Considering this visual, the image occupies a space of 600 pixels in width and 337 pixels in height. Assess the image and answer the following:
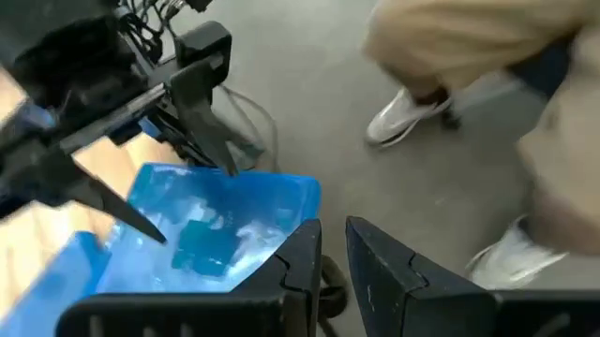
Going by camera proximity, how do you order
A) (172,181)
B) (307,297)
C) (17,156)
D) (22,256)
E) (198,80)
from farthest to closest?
(22,256)
(172,181)
(198,80)
(17,156)
(307,297)

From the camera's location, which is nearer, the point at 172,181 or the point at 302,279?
the point at 302,279

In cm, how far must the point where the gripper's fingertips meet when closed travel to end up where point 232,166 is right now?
12.4

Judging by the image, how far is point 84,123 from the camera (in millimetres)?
185

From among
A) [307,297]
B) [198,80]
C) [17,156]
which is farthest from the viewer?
[198,80]

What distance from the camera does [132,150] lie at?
30.9cm

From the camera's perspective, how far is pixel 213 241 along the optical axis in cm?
22.8

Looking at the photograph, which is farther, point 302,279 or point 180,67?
point 180,67

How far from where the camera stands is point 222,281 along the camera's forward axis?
0.21m

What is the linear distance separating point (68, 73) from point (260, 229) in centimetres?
15.1

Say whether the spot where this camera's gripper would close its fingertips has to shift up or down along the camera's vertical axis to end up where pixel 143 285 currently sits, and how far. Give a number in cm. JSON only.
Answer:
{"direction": "down", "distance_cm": 6.9}

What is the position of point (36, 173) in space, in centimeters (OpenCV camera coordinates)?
(-14.4, 0.1, 16.3)

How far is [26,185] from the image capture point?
165 mm

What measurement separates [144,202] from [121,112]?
0.292 ft

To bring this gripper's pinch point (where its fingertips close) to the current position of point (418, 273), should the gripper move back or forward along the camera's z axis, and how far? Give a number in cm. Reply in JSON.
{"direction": "back", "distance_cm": 4.5}

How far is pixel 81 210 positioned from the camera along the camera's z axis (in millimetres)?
306

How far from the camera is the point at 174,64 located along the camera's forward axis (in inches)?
8.34

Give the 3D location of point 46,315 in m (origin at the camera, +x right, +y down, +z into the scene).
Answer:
(-0.219, 0.124, 0.258)

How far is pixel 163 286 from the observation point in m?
0.23

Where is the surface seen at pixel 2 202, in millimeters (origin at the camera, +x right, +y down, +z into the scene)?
(-172, 18, 172)

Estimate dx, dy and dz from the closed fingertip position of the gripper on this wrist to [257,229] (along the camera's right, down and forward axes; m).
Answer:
(-0.043, 0.023, 0.110)

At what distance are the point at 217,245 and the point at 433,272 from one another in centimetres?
18.8

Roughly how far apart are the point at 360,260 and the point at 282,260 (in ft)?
0.09

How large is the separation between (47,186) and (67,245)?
151mm

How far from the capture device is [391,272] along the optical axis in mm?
66

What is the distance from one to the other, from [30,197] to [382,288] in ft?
0.67
